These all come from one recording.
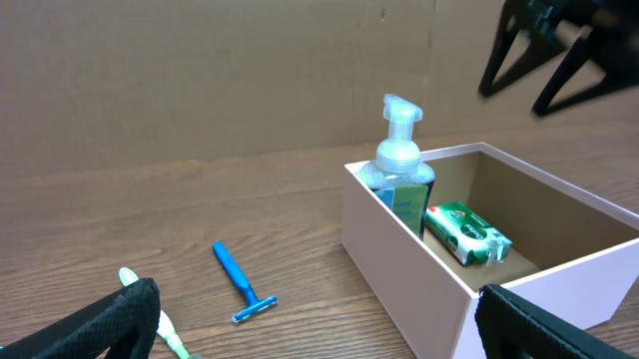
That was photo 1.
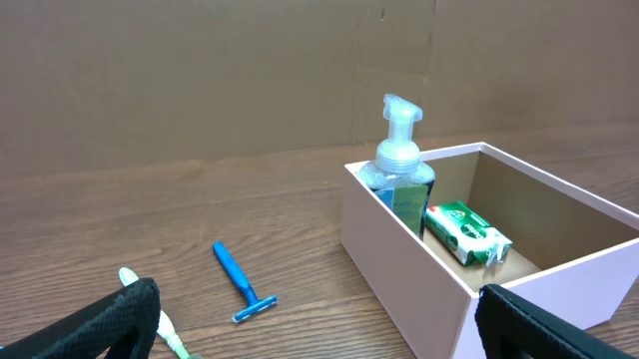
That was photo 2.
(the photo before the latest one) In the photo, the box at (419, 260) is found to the right of the gripper.
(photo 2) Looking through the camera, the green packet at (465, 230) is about 36.0 cm away.
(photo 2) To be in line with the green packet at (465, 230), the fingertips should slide 16.2 cm right.
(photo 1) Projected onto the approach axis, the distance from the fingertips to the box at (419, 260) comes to 10.9 cm.
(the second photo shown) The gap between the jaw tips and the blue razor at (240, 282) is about 23.5 cm.
